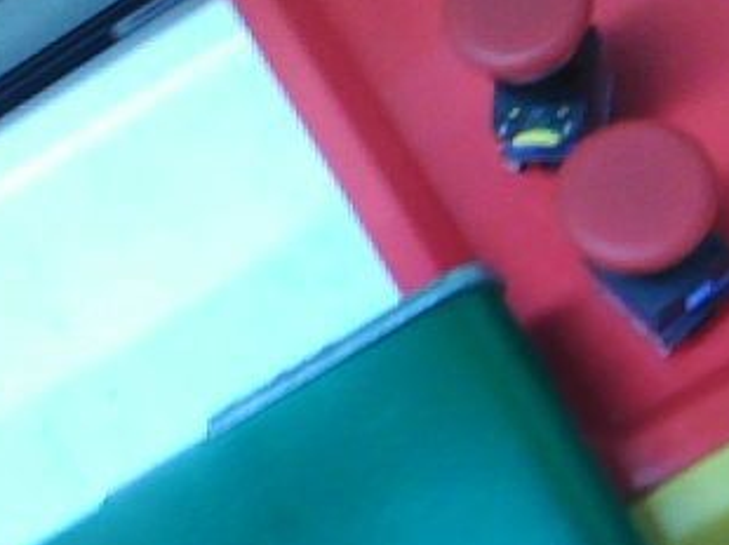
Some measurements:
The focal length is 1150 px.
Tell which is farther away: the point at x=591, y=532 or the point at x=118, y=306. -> the point at x=118, y=306
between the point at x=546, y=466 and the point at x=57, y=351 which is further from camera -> the point at x=57, y=351
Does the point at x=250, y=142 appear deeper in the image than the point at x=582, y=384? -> yes
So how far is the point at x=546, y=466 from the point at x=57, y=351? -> ~0.197 metres
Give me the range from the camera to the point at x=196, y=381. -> ~0.370 metres
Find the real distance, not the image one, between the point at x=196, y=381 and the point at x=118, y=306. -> ~0.040 metres
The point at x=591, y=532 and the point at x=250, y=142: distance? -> ~0.196 metres
